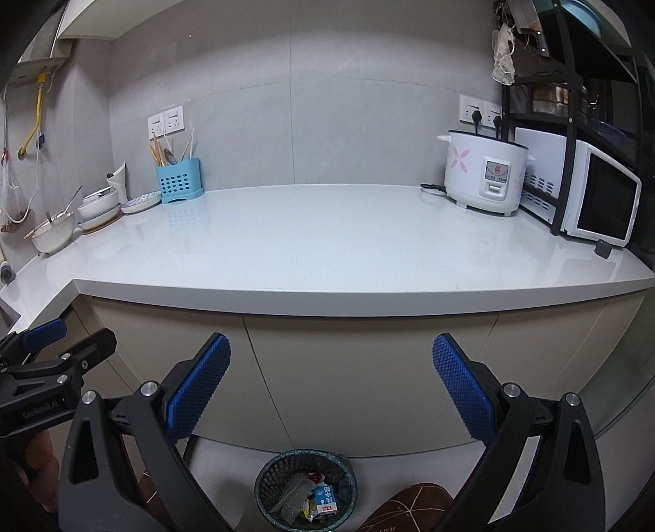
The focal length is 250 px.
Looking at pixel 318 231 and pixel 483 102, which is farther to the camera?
pixel 483 102

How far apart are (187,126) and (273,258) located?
0.67m

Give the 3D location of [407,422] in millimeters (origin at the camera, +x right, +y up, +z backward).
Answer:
(177, -378, -508)

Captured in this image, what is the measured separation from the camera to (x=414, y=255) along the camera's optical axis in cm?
36.0

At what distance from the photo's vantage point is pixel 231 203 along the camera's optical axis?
61.5 centimetres

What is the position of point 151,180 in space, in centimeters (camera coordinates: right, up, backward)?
(-69.5, 32.8, -73.3)

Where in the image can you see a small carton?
(326, 500)

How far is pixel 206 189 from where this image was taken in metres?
0.76

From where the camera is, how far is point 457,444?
2.174 ft

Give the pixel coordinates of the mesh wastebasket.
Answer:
[306, 489]

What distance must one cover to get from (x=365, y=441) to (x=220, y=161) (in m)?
0.96

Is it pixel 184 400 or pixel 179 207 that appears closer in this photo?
pixel 184 400

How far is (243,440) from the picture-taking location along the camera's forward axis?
2.123 ft

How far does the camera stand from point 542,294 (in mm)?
284

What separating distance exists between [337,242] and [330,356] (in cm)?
17.7

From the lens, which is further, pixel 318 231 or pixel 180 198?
pixel 180 198

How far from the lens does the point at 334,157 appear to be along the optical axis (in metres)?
0.71

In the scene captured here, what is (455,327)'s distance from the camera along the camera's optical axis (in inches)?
13.07

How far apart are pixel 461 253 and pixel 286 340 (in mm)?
305
